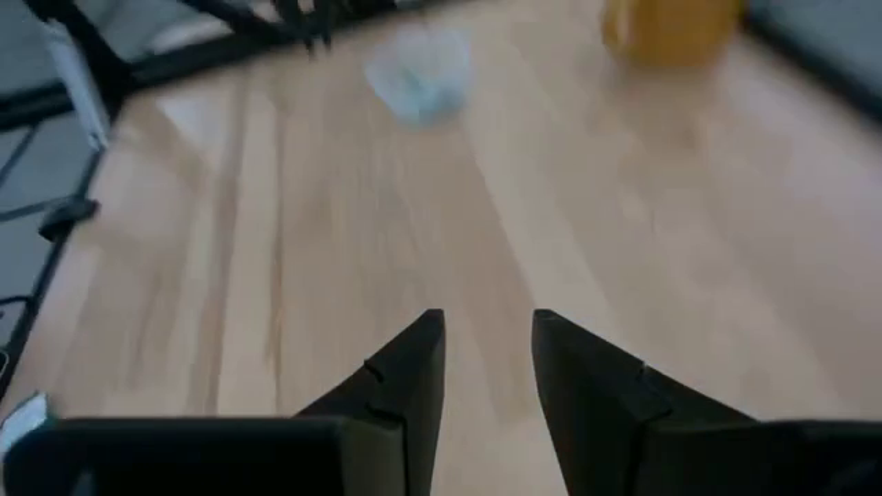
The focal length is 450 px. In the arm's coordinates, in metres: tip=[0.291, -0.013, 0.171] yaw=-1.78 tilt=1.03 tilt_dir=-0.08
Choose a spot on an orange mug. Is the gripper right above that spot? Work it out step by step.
Orange mug: pixel (659, 32)
Where the gripper would land: (531, 476)
Offset right in the picture ≈ 0.163 m
Offset up in the picture ≈ 0.361 m
Picture right, in the arm's axes = (cos(yaw), sin(yaw)) = (cos(-1.78), sin(-1.78)) = (-0.208, -0.978)
Picture up, in the arm's axes = (-sin(yaw), cos(yaw)) = (0.978, -0.208)
Move = offset right × picture right + offset up × picture up = 0.163 × (-0.208, -0.978) + 0.361 × (0.978, -0.208) = (0.319, -0.235) m
Goal = tip + move = (0.291, -0.013) + (0.319, -0.235) = (0.610, -0.248) m
Distance to move = √(0.319² + (-0.235)²) = 0.396 m
Lined up (within 0.02 m)? 0.396 ≥ 0.02, so no
